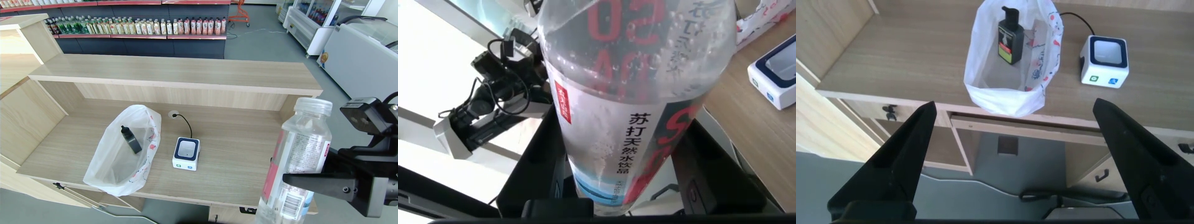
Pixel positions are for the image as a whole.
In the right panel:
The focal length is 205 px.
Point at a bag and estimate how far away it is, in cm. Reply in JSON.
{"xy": [1004, 102], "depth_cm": 37.9}
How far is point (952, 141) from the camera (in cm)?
101.3
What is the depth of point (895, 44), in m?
0.563
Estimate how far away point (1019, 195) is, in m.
1.005
